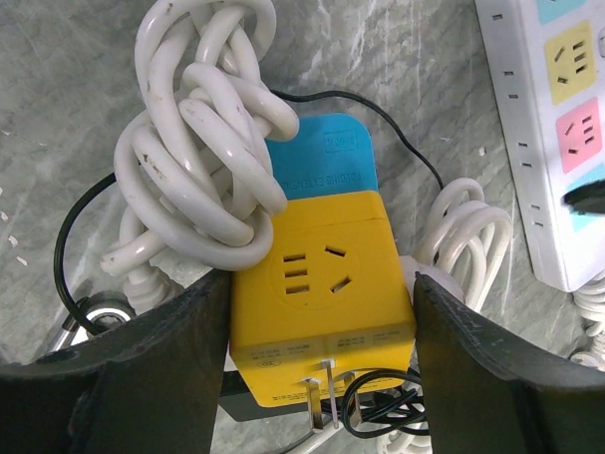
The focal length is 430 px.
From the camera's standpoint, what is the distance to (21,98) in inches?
6.74

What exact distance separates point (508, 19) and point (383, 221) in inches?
5.24

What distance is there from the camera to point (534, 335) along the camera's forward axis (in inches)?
12.25

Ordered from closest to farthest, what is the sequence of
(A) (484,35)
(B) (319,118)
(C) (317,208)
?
1. (C) (317,208)
2. (B) (319,118)
3. (A) (484,35)

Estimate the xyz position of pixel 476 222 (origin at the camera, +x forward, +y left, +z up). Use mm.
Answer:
(183, -77, 2)

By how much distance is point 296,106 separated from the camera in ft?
0.673

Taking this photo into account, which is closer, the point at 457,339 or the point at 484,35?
the point at 457,339

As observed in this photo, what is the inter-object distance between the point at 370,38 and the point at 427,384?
16.2 cm

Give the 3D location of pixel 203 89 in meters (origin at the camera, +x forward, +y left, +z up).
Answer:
(0.131, 0.029, 0.041)

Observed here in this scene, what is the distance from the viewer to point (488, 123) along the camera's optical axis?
0.244 metres

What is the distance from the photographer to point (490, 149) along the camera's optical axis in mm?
249

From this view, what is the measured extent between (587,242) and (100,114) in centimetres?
27.9

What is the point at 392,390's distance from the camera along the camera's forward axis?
0.589 ft

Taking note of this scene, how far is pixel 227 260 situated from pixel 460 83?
173 millimetres

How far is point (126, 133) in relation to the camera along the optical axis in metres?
0.134

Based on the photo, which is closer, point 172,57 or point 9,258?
point 172,57

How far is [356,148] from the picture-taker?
7.19 inches

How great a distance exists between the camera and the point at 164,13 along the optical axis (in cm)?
13.2

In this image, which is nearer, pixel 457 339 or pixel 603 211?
pixel 457 339

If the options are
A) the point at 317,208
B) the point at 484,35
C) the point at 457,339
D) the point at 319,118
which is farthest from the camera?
the point at 484,35

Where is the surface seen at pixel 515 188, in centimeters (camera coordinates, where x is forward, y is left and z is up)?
(26.0, -13.5, 2.5)

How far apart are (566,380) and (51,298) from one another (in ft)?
0.654

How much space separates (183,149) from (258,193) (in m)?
0.024
